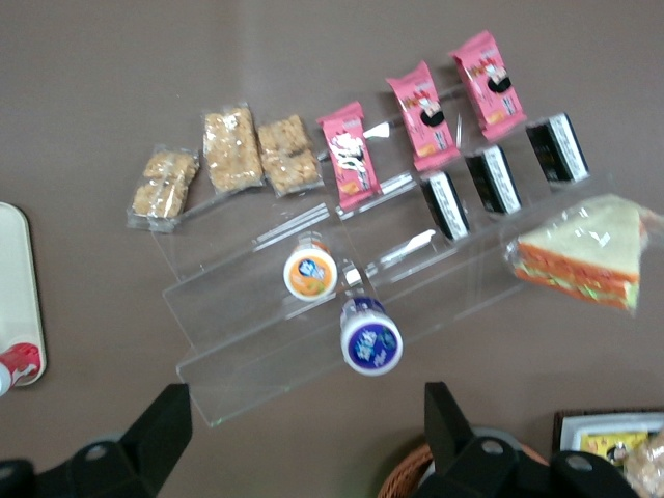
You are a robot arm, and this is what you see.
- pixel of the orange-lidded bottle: (308, 274)
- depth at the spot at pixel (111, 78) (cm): 53.8
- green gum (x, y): Not visible
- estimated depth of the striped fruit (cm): Not in view
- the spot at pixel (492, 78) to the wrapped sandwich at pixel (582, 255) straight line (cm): 25.6
